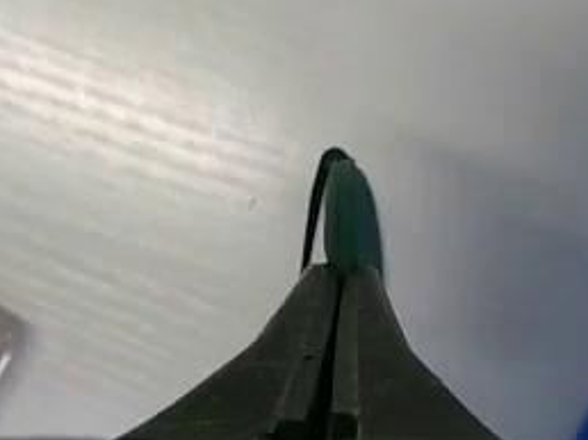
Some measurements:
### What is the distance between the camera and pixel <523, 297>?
I'd estimate 24.6 cm.

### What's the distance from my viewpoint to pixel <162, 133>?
Pixel <162, 133> sits about 24.8 cm away.

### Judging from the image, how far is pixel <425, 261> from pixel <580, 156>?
Somewhere around 5.2 cm.

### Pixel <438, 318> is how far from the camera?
Its depth is about 24.8 cm.

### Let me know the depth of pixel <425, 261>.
The depth is 24.7 cm.

